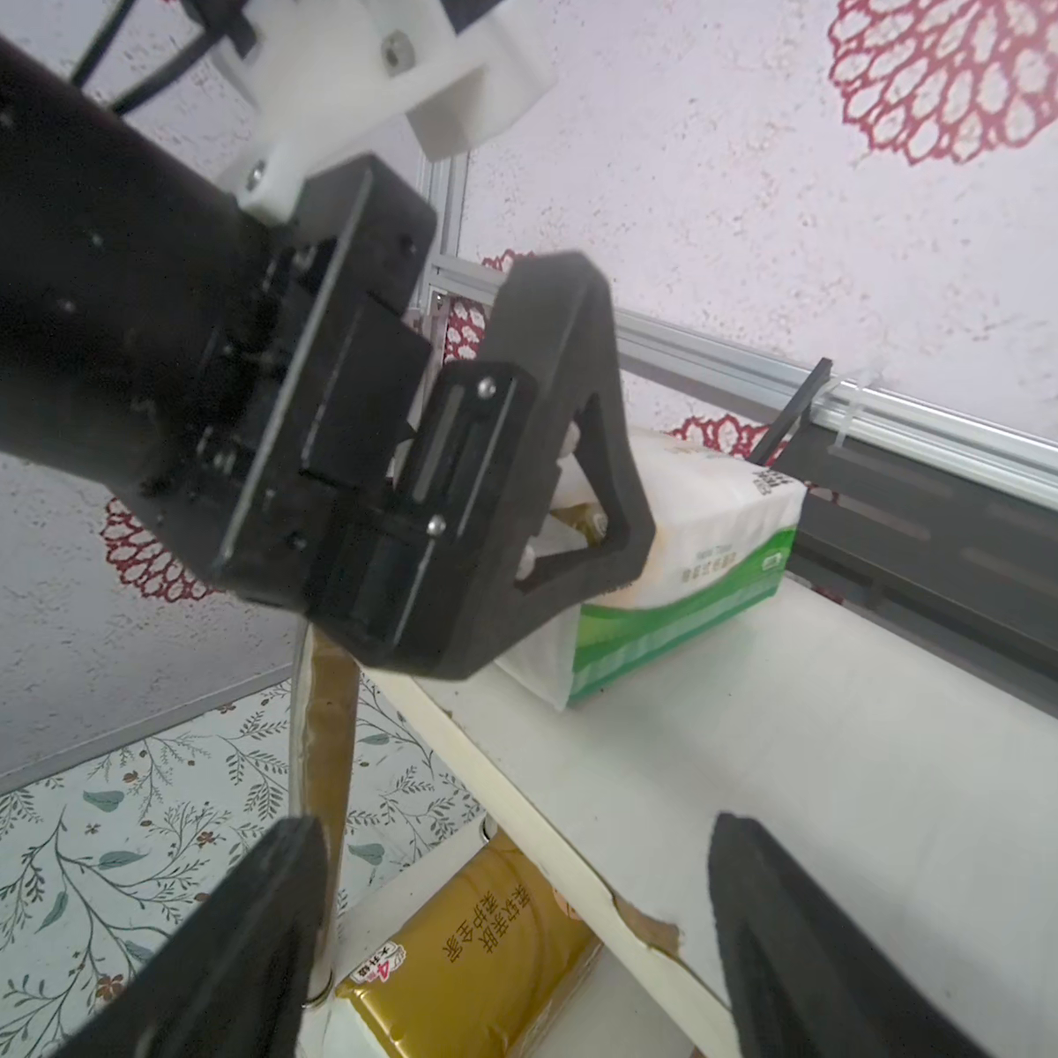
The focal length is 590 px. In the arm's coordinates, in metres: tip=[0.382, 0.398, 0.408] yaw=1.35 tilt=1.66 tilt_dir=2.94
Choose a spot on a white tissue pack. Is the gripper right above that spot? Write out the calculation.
White tissue pack: at (725, 509)
Where the gripper would land: (481, 1039)
Offset right in the picture ≈ 0.068 m
Offset up in the picture ≈ 0.121 m
Picture right, in the arm's axes = (cos(yaw), sin(yaw)) = (cos(1.35), sin(1.35)) = (0.219, 0.976)
Picture up, in the arm's axes = (-sin(yaw), cos(yaw)) = (-0.976, 0.219)
Move = offset right × picture right + offset up × picture up = 0.068 × (0.219, 0.976) + 0.121 × (-0.976, 0.219) = (-0.103, 0.093) m
Goal = tip + move = (0.382, 0.398) + (-0.103, 0.093) = (0.279, 0.491) m
Distance to move = √((-0.103)² + 0.093²) = 0.139 m
Lined up (within 0.02 m)? 0.139 ≥ 0.02, so no
